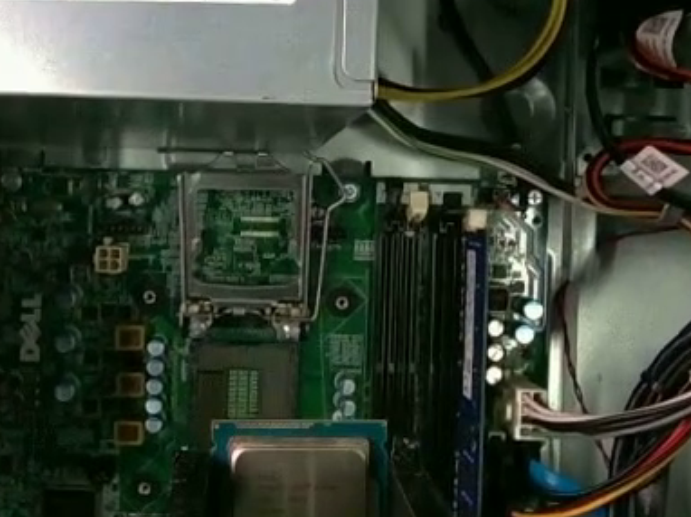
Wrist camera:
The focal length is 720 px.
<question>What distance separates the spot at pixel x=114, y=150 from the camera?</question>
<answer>27.6 cm.</answer>
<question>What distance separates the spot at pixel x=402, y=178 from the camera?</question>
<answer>28.5 cm.</answer>
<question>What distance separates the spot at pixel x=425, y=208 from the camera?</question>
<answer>26.6 cm.</answer>
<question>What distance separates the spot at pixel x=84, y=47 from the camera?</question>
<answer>13.0 cm.</answer>
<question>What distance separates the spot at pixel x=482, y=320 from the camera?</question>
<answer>25.8 cm.</answer>
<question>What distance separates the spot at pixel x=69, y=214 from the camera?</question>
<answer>26.8 cm.</answer>
